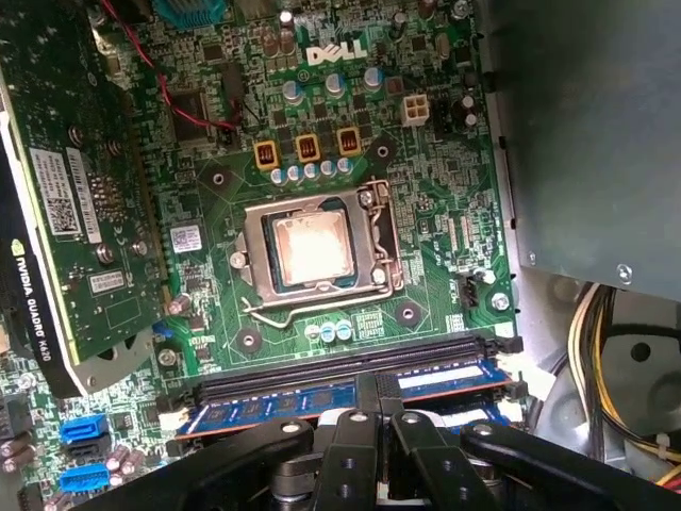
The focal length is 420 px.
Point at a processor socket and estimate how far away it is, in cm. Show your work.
Location: (325, 247)
Endpoints: (239, 272), (396, 240)
Size in the image = sqrt((396 - 239)^2 + (272 - 240)^2) = 160 px
Physical size ≈ 7.3 cm
Distance = focal length * physical size / size in the image = 420 * 7.3 / 160 = 19.2 cm
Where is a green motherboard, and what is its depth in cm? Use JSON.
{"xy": [348, 176], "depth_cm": 18.9}
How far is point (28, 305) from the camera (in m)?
0.123
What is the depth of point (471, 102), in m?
0.177
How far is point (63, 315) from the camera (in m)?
0.122
